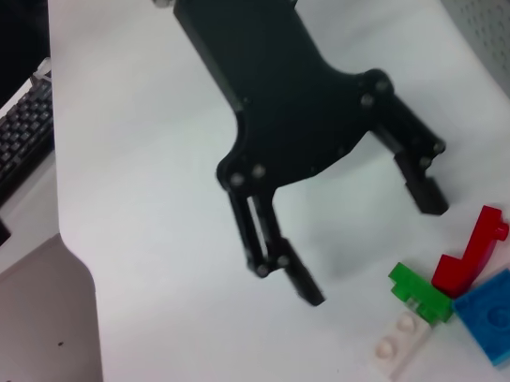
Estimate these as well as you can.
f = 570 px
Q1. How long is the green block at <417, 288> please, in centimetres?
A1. 3.4 cm

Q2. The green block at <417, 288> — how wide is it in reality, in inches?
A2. 0.6 in

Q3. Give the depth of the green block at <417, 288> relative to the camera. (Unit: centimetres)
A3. 27.5 cm

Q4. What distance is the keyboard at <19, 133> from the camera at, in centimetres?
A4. 81.3 cm

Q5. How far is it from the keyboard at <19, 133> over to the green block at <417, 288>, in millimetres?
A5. 710 mm

